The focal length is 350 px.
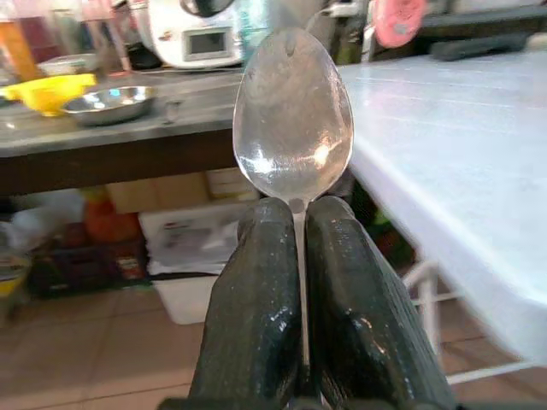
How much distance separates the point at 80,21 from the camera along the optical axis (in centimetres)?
100.6

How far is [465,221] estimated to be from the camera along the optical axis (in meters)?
0.23

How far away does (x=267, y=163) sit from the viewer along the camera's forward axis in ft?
0.39

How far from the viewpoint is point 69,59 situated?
888 mm

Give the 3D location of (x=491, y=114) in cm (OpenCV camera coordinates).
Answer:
(26.5, -10.1, 41.4)

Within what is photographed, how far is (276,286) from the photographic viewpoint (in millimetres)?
60

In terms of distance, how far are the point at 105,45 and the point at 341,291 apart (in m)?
1.09

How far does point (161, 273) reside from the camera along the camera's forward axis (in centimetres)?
95.0

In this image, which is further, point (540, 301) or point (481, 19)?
point (481, 19)

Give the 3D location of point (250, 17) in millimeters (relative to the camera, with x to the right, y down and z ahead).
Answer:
(-46, -389, 742)

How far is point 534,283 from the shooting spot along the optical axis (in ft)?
0.58

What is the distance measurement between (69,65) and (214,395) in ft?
3.27

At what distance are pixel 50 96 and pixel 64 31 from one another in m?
0.55

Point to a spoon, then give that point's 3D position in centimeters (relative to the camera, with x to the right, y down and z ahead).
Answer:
(292,119), at (0.7, -2.7, 11.7)

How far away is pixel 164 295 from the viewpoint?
1.00 metres

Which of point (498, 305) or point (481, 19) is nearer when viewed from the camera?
point (498, 305)

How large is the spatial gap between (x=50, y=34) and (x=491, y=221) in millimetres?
1159

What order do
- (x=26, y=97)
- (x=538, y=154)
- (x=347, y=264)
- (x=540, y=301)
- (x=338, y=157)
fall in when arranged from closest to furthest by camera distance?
1. (x=347, y=264)
2. (x=338, y=157)
3. (x=540, y=301)
4. (x=538, y=154)
5. (x=26, y=97)
